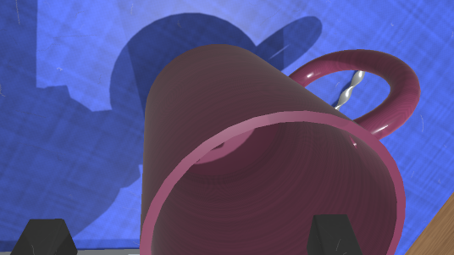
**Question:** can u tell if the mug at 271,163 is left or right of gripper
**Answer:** Right

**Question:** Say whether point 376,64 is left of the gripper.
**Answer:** Nope

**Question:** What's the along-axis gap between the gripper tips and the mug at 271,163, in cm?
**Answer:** 8.3 cm

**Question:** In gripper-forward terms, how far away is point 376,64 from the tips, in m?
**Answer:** 0.064 m

